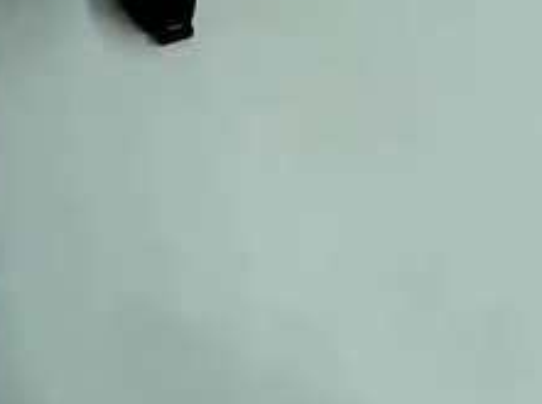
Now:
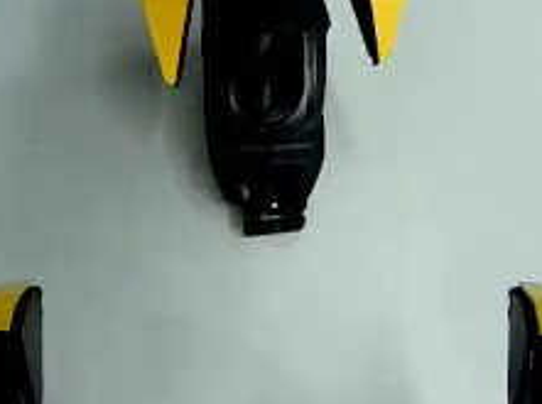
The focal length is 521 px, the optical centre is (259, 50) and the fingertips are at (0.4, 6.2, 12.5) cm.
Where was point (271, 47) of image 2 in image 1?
out of view
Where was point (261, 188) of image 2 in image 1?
[163, 14]
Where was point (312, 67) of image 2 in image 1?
out of view
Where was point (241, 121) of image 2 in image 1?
out of view
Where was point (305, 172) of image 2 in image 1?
[188, 0]
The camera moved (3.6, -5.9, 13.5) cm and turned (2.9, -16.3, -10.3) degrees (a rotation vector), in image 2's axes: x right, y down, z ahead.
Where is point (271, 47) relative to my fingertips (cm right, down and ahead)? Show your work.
Same point in image 1: out of view, so can't triangulate
Depth by eye ≈ 17.2 cm
Right of the camera = (x − centre x) × depth ÷ focal length = (271 − 259) × 17.2 ÷ 521 = 0.4 cm
Down from the camera = (y − centre y) × depth ÷ focal length = (47 − 50) × 17.2 ÷ 521 = -0.1 cm
Offset = (right, down, depth) − fingertips = (0.4, -0.1, 17.2) − (0.4, 6.2, 12.5) = (0.0, -6.3, 4.7) cm
Between the fingers? no
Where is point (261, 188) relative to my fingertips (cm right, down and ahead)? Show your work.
Same point in image 1: (163, 14)
Lens distortion: small
Corrected for the turn = (163, 14) rotated by (-2.9, 16.3, 10.3) degrees = (317, 38)
Shift in y = 38 − 188 = -150 px
Pixels from centre = 38 − 50 = -12 px
Depth = (focal length × move down − pixels from centre × move ahead) ÷ shift = (521 × (-5.9) − (-12) × 13.5) ÷ (-150) = (-3073.9 − (-162)) ÷ (-150) = -2911.9 ÷ (-150) = 19.4 cm
Right of the camera ≈ 0.0 cm
Down from the camera ≈ 5.3 cm
Offset = (right, down, depth) − fingertips = (0.0, 5.3, 19.4) − (0.4, 6.2, 12.5) = (-0.4, -0.9, 6.9) cm
Between the fingers? no
